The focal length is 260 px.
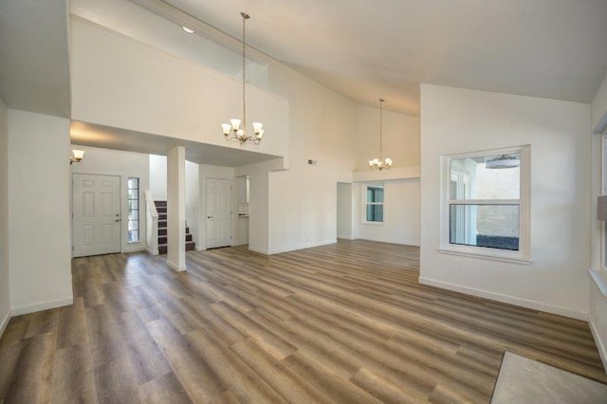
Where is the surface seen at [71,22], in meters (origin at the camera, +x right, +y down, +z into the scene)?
(-3.06, -2.37, 3.40)

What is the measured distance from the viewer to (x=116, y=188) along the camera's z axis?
6848 millimetres

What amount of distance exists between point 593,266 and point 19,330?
6279mm

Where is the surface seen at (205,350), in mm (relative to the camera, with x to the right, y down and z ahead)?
(-907, 1372, 2383)

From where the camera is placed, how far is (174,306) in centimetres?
337

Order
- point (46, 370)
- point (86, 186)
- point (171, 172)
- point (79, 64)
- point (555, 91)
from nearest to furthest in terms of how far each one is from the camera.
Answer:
point (46, 370)
point (555, 91)
point (79, 64)
point (171, 172)
point (86, 186)

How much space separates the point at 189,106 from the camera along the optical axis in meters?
4.59

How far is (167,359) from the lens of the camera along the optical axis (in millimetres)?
2238

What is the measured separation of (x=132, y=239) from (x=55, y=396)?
606cm

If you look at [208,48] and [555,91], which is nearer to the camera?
[555,91]

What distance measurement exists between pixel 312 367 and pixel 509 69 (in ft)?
11.7

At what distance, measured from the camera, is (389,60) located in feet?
12.8

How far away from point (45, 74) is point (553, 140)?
5.28 m

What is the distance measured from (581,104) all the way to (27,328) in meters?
6.68

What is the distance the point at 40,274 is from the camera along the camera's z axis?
3.29 m

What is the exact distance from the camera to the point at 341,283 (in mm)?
4359

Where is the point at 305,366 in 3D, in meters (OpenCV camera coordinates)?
(0.02, 1.37, 2.14)

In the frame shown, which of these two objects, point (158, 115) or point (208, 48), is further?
point (208, 48)

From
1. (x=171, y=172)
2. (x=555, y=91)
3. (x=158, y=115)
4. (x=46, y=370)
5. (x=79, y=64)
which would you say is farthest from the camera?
(x=171, y=172)

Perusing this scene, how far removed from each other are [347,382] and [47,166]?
4.29m

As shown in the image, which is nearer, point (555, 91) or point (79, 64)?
point (555, 91)

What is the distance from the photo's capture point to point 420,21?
8.74 ft

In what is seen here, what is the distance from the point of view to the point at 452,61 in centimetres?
317
